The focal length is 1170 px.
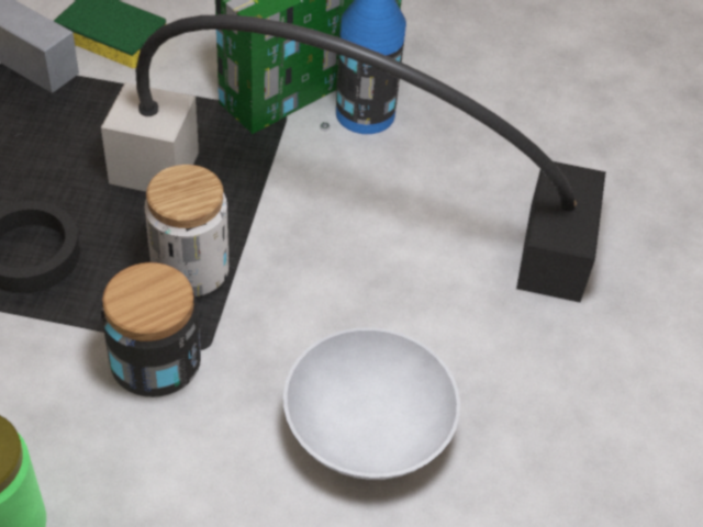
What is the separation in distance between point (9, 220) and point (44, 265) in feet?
0.259

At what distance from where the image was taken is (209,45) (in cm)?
136.2

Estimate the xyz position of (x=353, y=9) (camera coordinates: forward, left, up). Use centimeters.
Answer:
(118.5, -0.2, 25.8)

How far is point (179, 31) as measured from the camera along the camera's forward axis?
1.021 meters

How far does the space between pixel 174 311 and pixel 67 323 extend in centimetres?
16.0

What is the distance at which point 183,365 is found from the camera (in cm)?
102.4

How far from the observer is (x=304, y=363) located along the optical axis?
40.77 inches

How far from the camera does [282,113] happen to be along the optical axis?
128.3cm

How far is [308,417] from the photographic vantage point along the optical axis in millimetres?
1027

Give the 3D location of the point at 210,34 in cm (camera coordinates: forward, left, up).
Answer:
(137.5, 16.7, 27.1)

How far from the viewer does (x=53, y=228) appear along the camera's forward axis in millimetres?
1166

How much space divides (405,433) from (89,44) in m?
0.609

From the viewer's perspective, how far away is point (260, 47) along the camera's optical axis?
118.6 centimetres

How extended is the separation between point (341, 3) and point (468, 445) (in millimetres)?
489

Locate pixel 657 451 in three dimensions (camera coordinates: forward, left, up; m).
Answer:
(1.044, -0.272, -0.168)

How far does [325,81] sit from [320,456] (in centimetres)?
47.8

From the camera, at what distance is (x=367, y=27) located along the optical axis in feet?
3.865

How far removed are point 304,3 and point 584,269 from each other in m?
0.390
